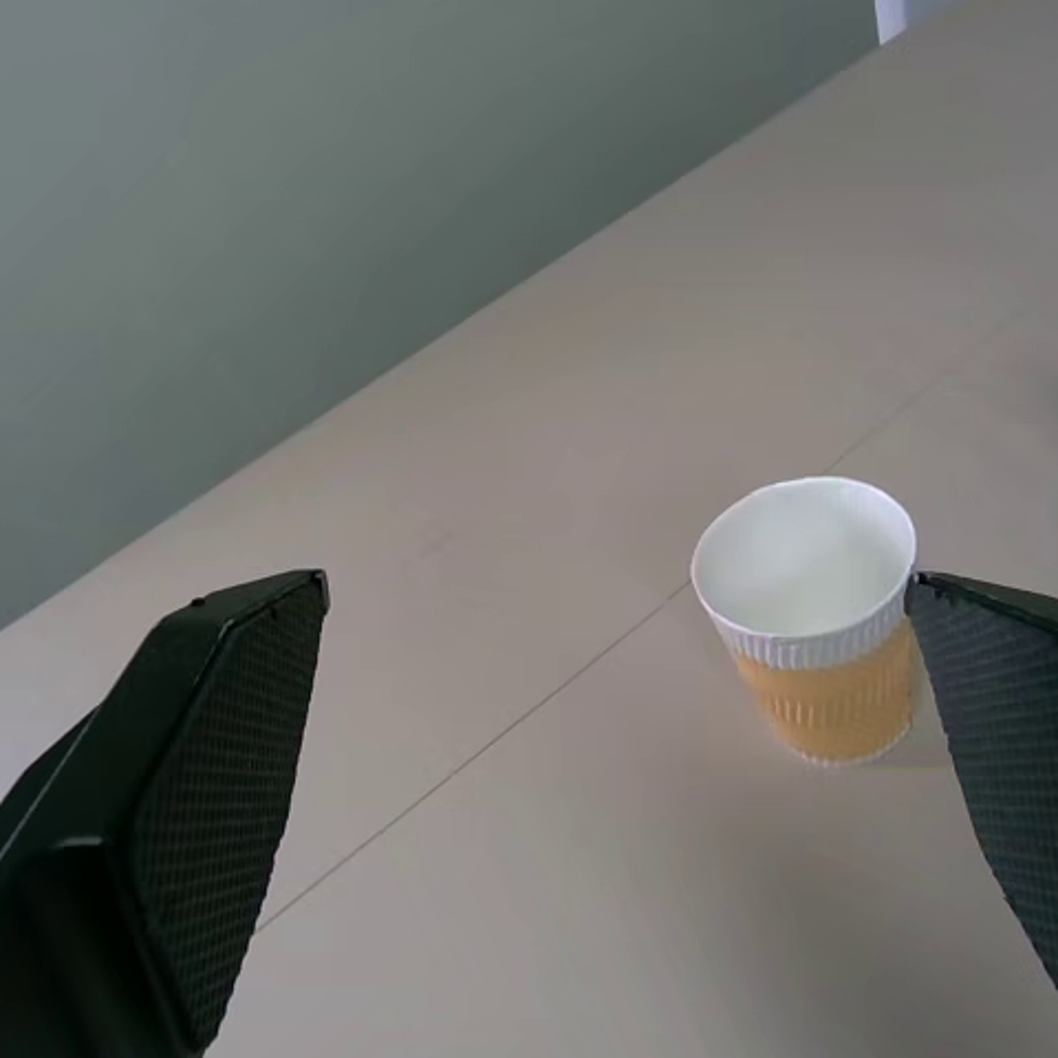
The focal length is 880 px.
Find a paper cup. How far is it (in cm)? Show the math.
Location: (803, 567)
Edges: (804, 479), (804, 757)
Apparent size = 757 - 479 = 278 px
Real size ≈ 10.1 cm
Depth = focal length × real size / apparent size = 880 × 10.1 / 278 = 32.0 cm
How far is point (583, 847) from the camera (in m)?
0.34
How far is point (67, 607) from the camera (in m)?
0.69
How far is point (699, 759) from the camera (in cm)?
34.1
